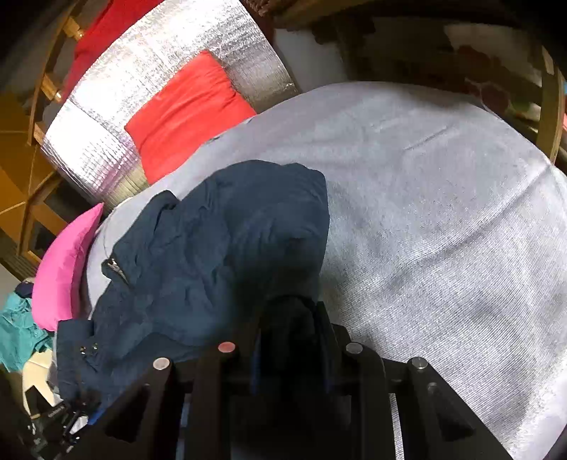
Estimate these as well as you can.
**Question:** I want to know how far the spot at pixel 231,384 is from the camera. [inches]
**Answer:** That's 2.5in.

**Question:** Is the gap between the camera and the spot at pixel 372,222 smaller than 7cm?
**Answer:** no

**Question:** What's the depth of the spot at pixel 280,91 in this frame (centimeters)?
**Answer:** Looks like 63.4cm.

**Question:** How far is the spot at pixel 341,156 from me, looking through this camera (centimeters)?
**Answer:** The camera is 21.0cm from the spot at pixel 341,156.

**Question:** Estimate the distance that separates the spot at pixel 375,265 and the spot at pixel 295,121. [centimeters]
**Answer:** Somewhere around 29.9cm.

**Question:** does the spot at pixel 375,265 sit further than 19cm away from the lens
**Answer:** no

